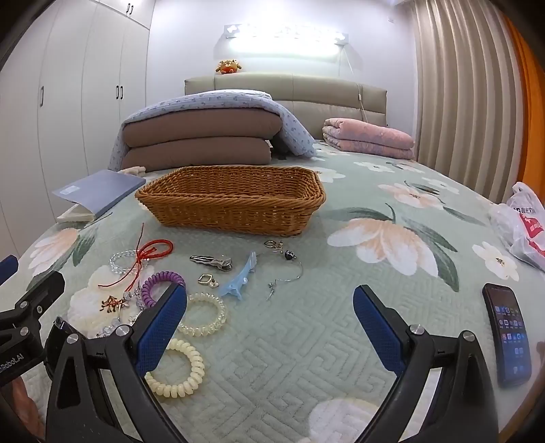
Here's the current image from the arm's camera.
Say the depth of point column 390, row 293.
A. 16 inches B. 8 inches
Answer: B. 8 inches
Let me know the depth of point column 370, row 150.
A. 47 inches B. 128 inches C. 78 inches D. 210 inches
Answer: A. 47 inches
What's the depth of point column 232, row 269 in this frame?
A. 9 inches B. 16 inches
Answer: A. 9 inches
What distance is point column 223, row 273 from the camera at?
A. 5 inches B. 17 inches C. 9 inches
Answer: C. 9 inches
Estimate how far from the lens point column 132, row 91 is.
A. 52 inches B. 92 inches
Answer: A. 52 inches
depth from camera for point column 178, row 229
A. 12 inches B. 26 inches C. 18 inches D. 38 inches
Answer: A. 12 inches
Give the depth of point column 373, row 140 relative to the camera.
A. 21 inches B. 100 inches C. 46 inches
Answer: C. 46 inches
